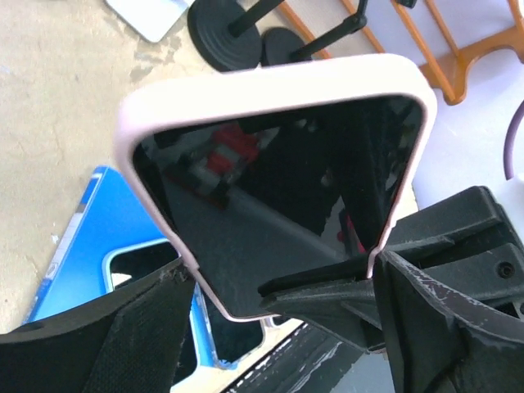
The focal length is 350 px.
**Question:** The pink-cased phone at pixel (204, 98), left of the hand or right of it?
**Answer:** Left

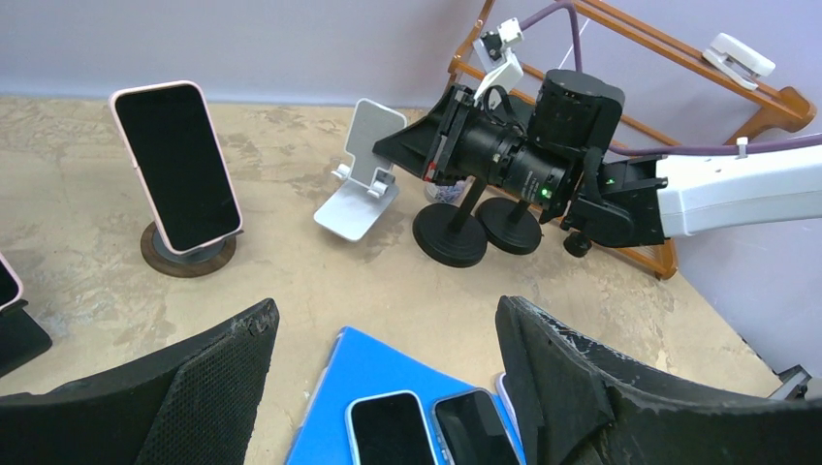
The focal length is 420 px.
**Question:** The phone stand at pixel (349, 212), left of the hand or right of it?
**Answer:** Left

